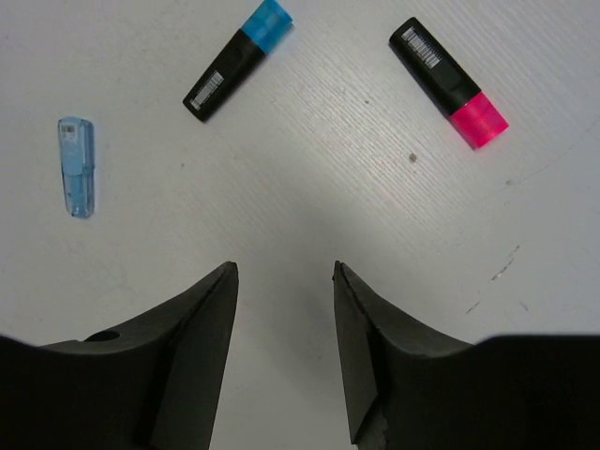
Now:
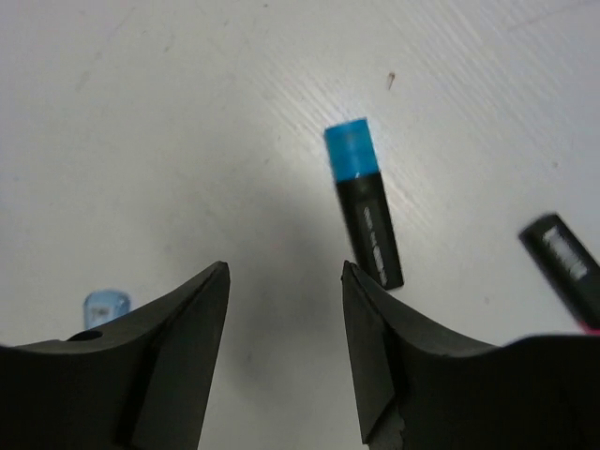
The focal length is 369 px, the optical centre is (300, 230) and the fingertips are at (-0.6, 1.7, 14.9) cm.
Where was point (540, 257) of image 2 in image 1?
[402, 55]
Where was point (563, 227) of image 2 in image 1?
[420, 26]
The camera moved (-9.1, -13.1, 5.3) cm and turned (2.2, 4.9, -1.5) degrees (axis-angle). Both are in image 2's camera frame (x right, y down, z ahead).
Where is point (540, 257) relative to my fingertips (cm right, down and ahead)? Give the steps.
Same point in image 1: (402, 55)
Lens distortion: small
Without the rotation = (402, 55) rotated by (-2.2, -4.9, 1.5) degrees = (371, 78)
Disparity in y = 78 - 257 = -179 px
Pixels from centre = 78 - 230 = -152 px
Depth = (focal length * move down - pixels from centre * move ahead) / disparity = (369 * (-13.1) - (-152) * 5.3) / (-179) = (-4833.9 - (-805.6)) / (-179) = -4028.3 / (-179) = 22.5 cm
Right of the camera ~ 14.9 cm
Down from the camera ~ 1.7 cm
From the fingertips = (right, down, depth) - fingertips = (14.9, 1.7, 22.5) - (-0.6, 1.7, 14.9) = (15.5, 0.0, 7.6) cm
Would the fingertips close on that exact spot? no
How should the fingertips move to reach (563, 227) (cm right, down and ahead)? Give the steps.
Same point in image 1: (420, 26)
Lens distortion: small
Without the rotation = (420, 26) rotated by (-2.2, -4.9, 1.5) degrees = (389, 51)
Disparity in y = 51 - 227 = -176 px
Pixels from centre = 51 - 230 = -179 px
Depth = (focal length * move down - pixels from centre * move ahead) / disparity = (369 * (-13.1) - (-179) * 5.3) / (-176) = (-4833.9 - (-948.7)) / (-176) = -3885.2 / (-176) = 22.1 cm
Right of the camera ~ 16.1 cm
Down from the camera ~ -0.2 cm
From the fingertips = (right, down, depth) - fingertips = (16.1, -0.2, 22.1) - (-0.6, 1.7, 14.9) = (16.7, -1.9, 7.2) cm
Would the fingertips close on that exact spot? no
